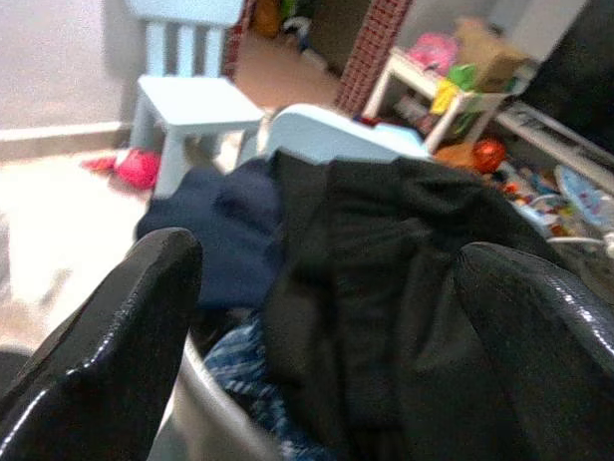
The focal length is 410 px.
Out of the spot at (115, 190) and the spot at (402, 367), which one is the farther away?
The spot at (115, 190).

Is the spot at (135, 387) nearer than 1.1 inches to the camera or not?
No.

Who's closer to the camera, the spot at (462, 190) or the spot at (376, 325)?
The spot at (376, 325).

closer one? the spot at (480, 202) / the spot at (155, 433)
The spot at (155, 433).

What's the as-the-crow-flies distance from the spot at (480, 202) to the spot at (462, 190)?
0.6 inches.

